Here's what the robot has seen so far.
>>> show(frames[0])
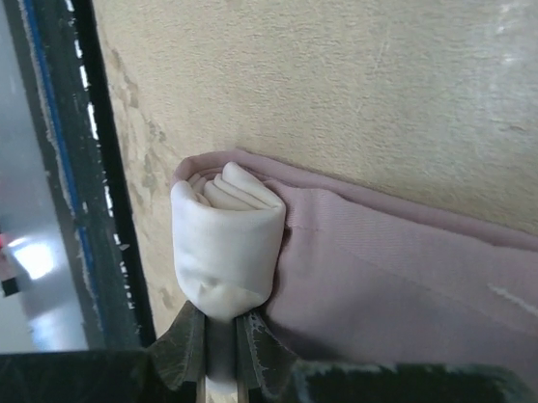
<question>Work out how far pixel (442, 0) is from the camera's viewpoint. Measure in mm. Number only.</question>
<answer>77</answer>
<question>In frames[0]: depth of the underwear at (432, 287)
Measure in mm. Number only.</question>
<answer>90</answer>
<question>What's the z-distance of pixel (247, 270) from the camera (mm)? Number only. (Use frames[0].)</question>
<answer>115</answer>
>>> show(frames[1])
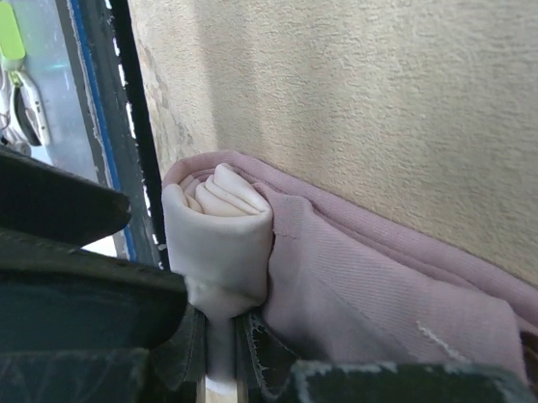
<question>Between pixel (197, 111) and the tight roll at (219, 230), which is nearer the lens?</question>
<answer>tight roll at (219, 230)</answer>
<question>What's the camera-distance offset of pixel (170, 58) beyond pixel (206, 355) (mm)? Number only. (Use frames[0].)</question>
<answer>24</answer>
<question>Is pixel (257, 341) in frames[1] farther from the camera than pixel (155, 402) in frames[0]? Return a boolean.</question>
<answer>true</answer>
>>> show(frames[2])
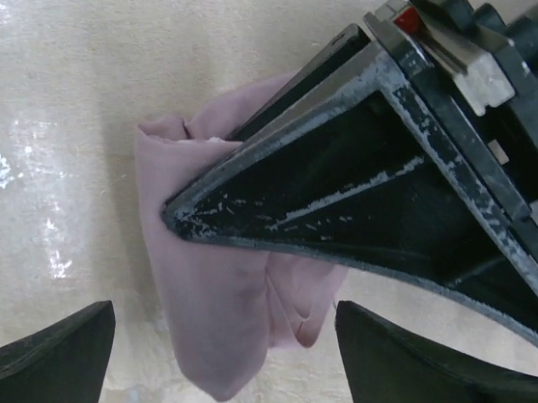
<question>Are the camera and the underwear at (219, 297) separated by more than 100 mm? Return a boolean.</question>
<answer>true</answer>
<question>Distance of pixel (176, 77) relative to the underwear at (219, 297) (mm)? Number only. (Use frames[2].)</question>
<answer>81</answer>
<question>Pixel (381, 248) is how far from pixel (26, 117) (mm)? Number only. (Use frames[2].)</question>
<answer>128</answer>
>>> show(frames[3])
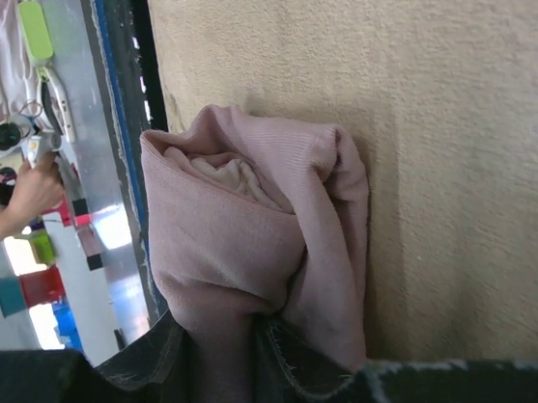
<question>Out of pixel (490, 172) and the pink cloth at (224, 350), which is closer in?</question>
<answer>pixel (490, 172)</answer>
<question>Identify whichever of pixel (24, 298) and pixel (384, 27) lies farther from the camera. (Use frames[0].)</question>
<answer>pixel (24, 298)</answer>
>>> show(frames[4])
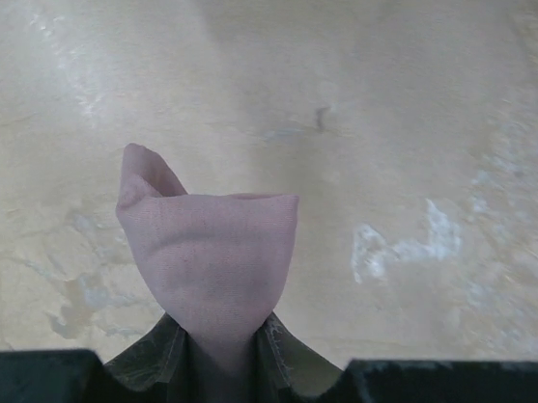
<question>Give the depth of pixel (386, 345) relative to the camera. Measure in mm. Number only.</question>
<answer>242</answer>
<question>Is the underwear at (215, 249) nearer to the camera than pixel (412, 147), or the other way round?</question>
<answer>underwear at (215, 249)</answer>
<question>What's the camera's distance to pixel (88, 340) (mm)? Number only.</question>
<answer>253</answer>
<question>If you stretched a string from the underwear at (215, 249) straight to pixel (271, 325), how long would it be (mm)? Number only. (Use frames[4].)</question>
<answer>26</answer>
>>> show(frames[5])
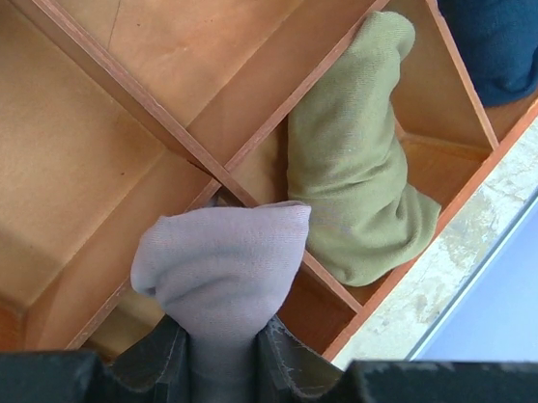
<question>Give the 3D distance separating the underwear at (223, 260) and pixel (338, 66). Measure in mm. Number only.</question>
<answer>68</answer>
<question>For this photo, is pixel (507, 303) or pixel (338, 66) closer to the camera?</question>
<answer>pixel (338, 66)</answer>
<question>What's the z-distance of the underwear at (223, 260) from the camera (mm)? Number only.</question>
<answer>107</answer>
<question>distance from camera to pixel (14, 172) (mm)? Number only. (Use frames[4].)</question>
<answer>241</answer>
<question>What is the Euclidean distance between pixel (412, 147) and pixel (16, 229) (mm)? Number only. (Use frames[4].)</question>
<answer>237</answer>
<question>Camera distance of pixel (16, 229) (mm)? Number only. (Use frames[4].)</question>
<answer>245</answer>
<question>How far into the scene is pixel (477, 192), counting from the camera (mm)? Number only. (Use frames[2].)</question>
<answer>94</answer>
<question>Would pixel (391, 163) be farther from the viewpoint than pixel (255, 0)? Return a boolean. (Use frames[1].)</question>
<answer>false</answer>
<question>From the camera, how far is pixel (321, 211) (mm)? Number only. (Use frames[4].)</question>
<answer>234</answer>
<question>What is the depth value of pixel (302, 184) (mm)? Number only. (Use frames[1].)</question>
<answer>105</answer>
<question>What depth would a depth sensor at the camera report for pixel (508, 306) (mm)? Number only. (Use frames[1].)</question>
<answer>66</answer>
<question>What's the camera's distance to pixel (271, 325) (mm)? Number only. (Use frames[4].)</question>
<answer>111</answer>
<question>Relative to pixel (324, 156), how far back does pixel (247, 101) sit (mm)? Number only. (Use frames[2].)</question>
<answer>47</answer>
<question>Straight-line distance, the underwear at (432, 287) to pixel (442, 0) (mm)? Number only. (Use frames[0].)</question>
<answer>55</answer>
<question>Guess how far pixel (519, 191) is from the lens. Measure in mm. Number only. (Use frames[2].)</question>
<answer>94</answer>
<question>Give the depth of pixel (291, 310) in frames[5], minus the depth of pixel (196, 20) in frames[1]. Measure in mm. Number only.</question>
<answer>46</answer>
